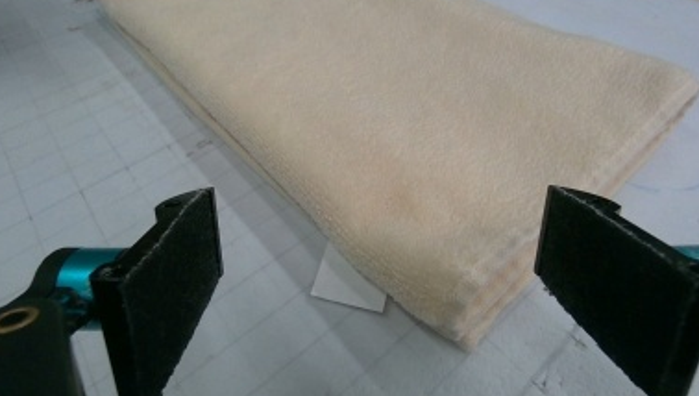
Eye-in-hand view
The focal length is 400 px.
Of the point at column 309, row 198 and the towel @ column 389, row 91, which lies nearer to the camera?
the point at column 309, row 198
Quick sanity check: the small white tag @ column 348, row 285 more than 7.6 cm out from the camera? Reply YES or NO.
YES
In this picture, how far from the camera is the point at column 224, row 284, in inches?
about 6.3 in
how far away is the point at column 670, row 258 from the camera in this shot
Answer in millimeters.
about 68 mm
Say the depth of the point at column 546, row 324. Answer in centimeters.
about 14.9 cm
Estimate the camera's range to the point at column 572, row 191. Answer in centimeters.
about 9.3 cm
